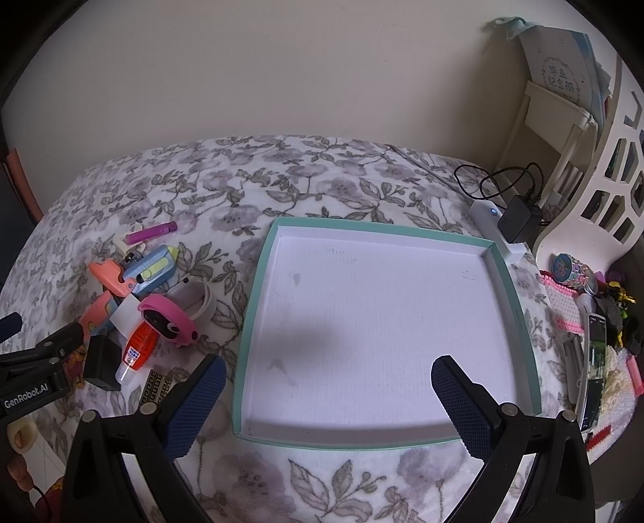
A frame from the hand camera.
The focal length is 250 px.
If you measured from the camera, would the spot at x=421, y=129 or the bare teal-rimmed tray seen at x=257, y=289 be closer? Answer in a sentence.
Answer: Measured from the camera, the closer of the spot at x=421, y=129 and the bare teal-rimmed tray seen at x=257, y=289 is the bare teal-rimmed tray seen at x=257, y=289.
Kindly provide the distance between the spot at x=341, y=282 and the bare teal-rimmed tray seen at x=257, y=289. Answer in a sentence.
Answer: In the real scene, the spot at x=341, y=282 and the bare teal-rimmed tray seen at x=257, y=289 are separated by 89 millimeters, point to point.
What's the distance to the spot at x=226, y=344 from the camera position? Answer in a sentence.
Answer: Measured from the camera, the spot at x=226, y=344 is 223 millimeters away.
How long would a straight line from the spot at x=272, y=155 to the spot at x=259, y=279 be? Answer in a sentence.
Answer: The segment joining the spot at x=272, y=155 and the spot at x=259, y=279 has a length of 310 millimeters.
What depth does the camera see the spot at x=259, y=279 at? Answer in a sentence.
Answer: The spot at x=259, y=279 lies at roughly 235 millimeters from the camera.
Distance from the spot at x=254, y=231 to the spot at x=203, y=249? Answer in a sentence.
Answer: Measured point to point, the spot at x=203, y=249 and the spot at x=254, y=231 are 71 millimeters apart.
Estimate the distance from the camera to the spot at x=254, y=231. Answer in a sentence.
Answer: The spot at x=254, y=231 is at a depth of 306 millimeters.
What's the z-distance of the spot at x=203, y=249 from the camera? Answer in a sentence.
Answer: The spot at x=203, y=249 appears at a camera distance of 288 millimeters.
